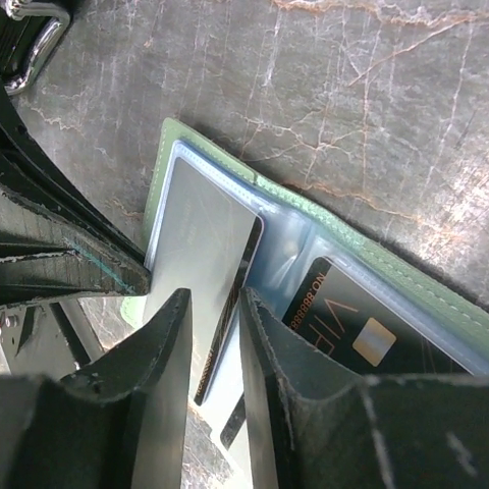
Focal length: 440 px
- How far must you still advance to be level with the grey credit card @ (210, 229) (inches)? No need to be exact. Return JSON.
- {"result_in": 1}
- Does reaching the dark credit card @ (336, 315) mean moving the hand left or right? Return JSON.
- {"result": "right"}
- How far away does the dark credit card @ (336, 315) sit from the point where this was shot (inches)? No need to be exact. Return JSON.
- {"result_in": 5}
